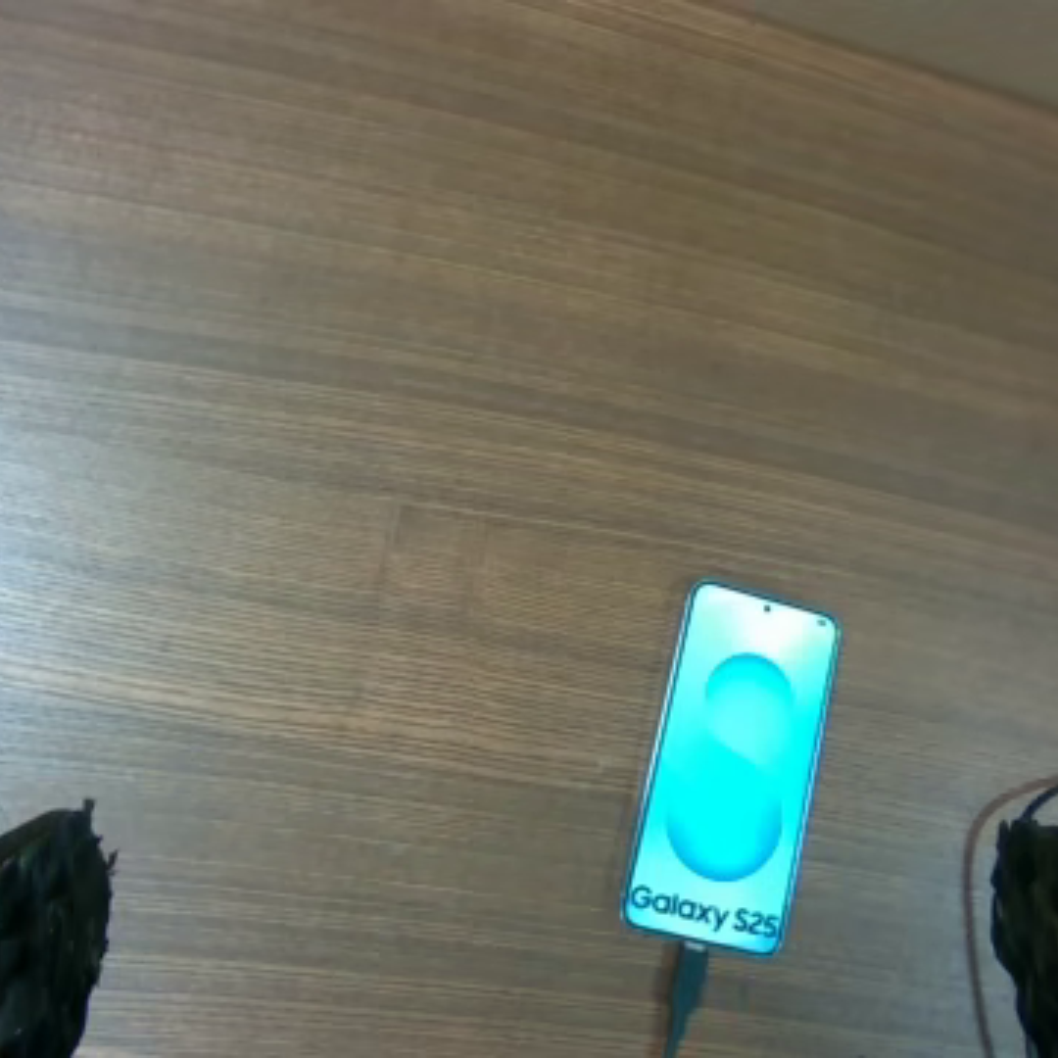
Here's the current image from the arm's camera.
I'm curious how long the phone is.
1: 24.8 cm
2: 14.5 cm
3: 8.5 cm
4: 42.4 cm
2
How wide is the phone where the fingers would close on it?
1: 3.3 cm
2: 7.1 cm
2
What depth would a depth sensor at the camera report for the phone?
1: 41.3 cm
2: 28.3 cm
1
